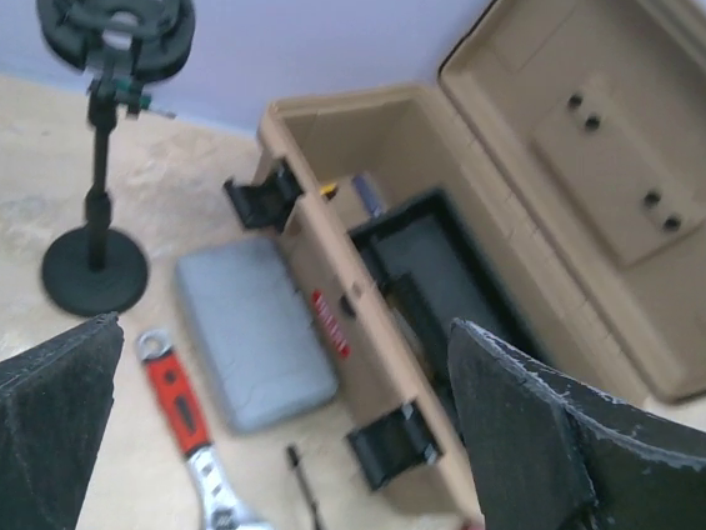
Input: How far away along the pointing direction is the clamp stand at (94, 261) from the gripper fingertips?
Output: Around 263 mm.
Input: how far sideways is the clamp stand at (94, 261) from the tool tip
Output: 213 mm to the left.
